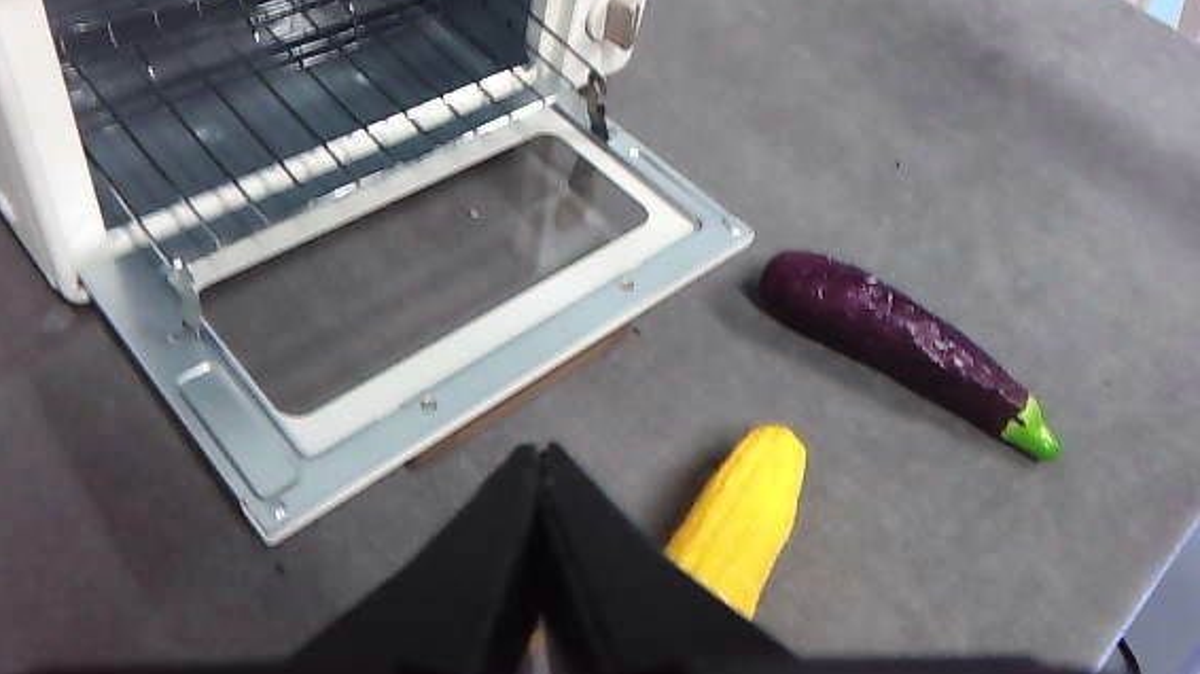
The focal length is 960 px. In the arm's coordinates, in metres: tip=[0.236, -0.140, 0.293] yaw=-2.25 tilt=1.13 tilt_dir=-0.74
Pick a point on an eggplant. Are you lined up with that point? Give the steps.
Eggplant: pixel (825, 297)
Going straight down, the gripper lands: below the picture
Gap right in the picture ≈ 0.182 m
Gap up in the picture ≈ 0.284 m
Picture right, in the arm's axes = (cos(yaw), sin(yaw)) = (cos(-2.25), sin(-2.25)) = (-0.628, -0.778)
Picture up, in the arm's axes = (-sin(yaw), cos(yaw)) = (0.778, -0.628)
Move = gap right * picture right + gap up * picture up = 0.182 * (-0.628, -0.778) + 0.284 * (0.778, -0.628) = (0.107, -0.320) m
New position = tip + move = (0.236, -0.140) + (0.107, -0.320) = (0.343, -0.460) m
Distance to move = sqrt(0.107^2 + (-0.320)^2) = 0.337 m
Lined up (within 0.02 m)? 0.337 >= 0.02, so no
